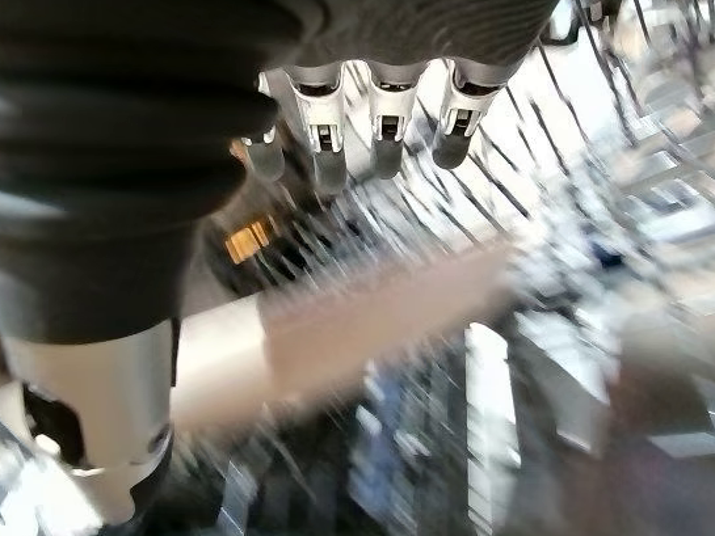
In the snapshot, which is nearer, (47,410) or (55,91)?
(55,91)

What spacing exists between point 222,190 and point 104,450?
59 millimetres

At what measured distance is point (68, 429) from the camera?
0.074m

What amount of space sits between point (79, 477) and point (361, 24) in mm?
112

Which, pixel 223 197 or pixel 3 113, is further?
pixel 223 197

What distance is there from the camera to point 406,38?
0.092 meters

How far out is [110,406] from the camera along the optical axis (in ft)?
0.243

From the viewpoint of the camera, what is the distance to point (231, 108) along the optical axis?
66 mm

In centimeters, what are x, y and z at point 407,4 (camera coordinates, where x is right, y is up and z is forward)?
(0.9, 4.9, 8.2)

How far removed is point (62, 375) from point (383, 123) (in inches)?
5.55

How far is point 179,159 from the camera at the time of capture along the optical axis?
0.064 m

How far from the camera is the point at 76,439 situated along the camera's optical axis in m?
0.077

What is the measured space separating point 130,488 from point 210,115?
89 millimetres

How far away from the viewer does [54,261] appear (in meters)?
0.056

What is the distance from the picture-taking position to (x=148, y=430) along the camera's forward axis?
0.087 meters

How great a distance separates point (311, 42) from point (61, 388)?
0.080 m

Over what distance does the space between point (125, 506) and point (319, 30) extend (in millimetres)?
119

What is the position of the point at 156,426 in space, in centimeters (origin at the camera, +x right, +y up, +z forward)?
(-4.5, -3.6, 8.9)

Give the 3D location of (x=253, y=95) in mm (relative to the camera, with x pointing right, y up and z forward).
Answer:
(-17, 29, 71)

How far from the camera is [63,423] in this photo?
7.3 cm
